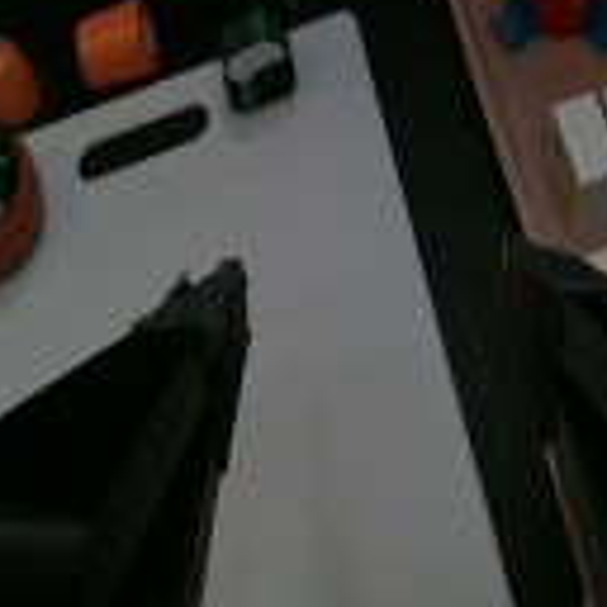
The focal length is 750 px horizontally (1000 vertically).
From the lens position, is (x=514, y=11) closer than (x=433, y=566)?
No

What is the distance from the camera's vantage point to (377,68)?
43.3cm

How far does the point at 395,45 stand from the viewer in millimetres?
437

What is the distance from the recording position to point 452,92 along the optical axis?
41.4 cm

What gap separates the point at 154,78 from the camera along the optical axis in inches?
18.23

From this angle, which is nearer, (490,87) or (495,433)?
(495,433)

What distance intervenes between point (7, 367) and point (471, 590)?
24.8 cm

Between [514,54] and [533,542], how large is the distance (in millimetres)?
205

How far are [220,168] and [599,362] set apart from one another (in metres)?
0.339

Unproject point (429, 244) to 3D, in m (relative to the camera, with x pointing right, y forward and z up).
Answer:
(0.065, 0.381, 0.023)

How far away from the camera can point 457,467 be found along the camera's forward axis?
33.5 cm

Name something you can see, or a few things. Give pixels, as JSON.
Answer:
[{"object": "white board", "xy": [253, 305]}]

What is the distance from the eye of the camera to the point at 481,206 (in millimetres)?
383

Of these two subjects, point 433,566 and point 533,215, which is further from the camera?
point 533,215

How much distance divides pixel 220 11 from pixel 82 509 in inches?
16.96

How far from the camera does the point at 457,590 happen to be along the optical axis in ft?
1.034

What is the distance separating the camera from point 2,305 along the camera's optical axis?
0.418 meters

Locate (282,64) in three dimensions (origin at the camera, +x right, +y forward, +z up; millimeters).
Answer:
(-12, 412, 101)
